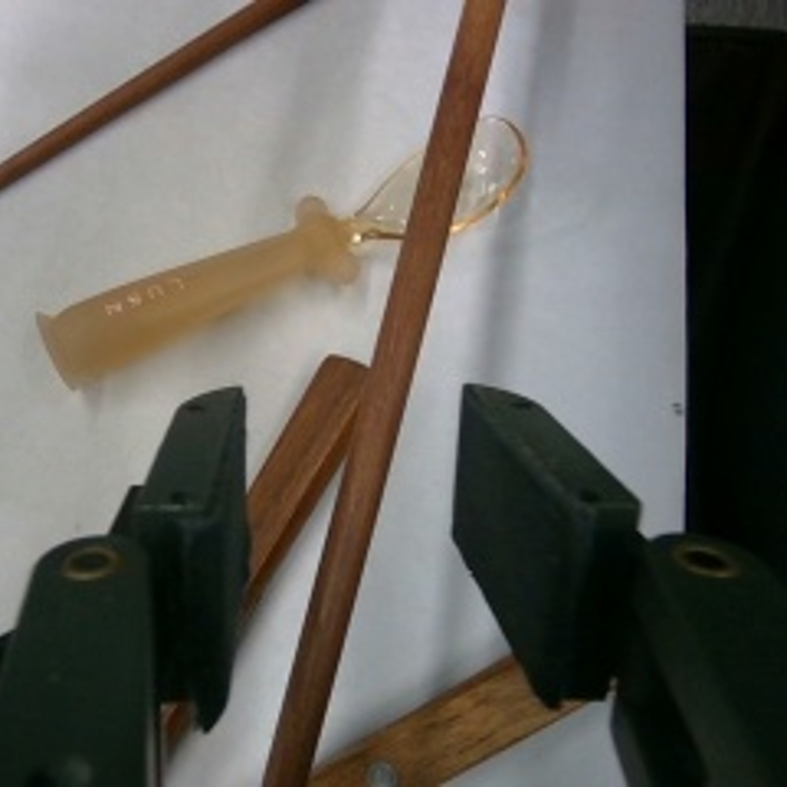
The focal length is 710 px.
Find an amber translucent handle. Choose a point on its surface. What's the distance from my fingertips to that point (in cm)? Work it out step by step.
Where the fingertips would meet: pixel (355, 441), depth ≈ 11.4 cm
Amber translucent handle: pixel (129, 319), depth ≈ 16.9 cm
Ahead = object depth − fingertip depth = 16.9 − 11.4 = 5.5 cm
Right of the fingertips ≈ -4.9 cm
Down from the fingertips ≈ -2.5 cm
Straight-line distance = √(ahead² + right² + down²) = √(5.5² + (-4.9)² + (-2.5)²) = 7.8 cm
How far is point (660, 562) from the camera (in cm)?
6.8
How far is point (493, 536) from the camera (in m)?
0.092
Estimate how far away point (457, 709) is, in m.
0.149
